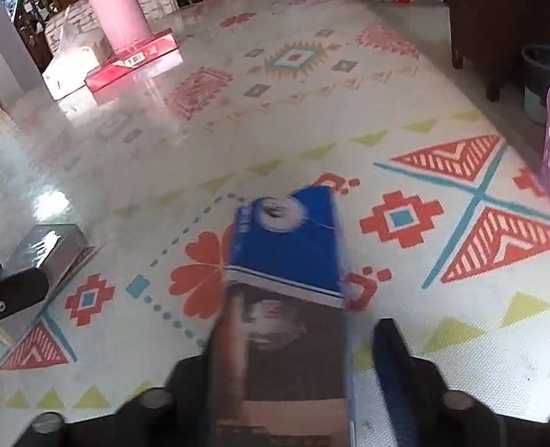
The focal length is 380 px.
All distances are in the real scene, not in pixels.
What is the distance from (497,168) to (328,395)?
147mm

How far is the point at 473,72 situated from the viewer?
1521 mm

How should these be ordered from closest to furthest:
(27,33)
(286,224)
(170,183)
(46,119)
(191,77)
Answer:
(286,224) → (170,183) → (191,77) → (46,119) → (27,33)

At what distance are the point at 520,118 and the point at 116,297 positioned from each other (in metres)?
1.555

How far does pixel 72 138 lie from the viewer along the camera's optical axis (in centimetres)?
36.3

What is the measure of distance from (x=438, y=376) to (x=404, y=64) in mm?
245

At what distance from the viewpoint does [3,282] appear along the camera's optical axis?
152 millimetres

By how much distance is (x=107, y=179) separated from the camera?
0.269m

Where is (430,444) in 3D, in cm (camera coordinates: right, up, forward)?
(3.1, -4.6, 6.3)

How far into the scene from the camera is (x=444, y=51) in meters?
1.756

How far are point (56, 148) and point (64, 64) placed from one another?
202mm

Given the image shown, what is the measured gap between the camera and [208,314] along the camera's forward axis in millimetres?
160

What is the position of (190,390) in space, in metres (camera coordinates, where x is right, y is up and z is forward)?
(-0.021, -0.040, 0.083)

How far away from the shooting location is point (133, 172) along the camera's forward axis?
263 mm

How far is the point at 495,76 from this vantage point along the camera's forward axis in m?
1.289

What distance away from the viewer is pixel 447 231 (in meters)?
0.150

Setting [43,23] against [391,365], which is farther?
[43,23]

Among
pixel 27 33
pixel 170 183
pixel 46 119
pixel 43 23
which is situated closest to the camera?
pixel 170 183

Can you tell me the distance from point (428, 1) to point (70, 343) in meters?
3.120

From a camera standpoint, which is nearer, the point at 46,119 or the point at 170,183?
the point at 170,183

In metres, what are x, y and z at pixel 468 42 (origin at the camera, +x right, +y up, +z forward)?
(0.848, 0.820, 1.383)

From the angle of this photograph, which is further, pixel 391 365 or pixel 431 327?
pixel 431 327

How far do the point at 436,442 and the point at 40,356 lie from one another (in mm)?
201
